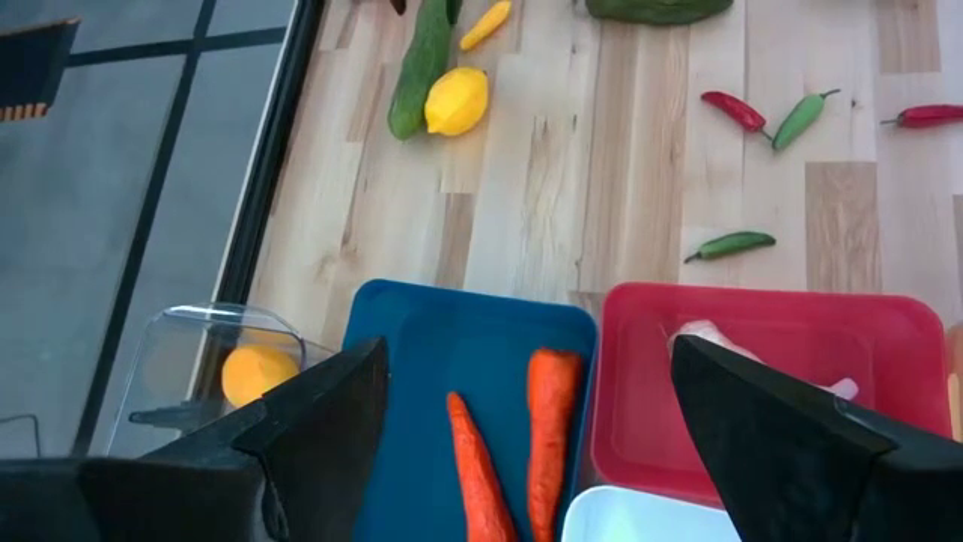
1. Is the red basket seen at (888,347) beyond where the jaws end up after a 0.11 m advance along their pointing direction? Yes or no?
yes
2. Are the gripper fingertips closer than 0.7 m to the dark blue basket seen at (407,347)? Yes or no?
yes
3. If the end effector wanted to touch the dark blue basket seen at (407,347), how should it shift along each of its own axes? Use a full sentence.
You'd move 0.080 m to the left, 0.147 m down and 0.281 m forward.
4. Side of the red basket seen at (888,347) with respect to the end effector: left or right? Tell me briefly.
Right!
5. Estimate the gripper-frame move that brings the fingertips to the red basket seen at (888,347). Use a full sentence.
Move 0.247 m to the right, 0.093 m down and 0.180 m forward.
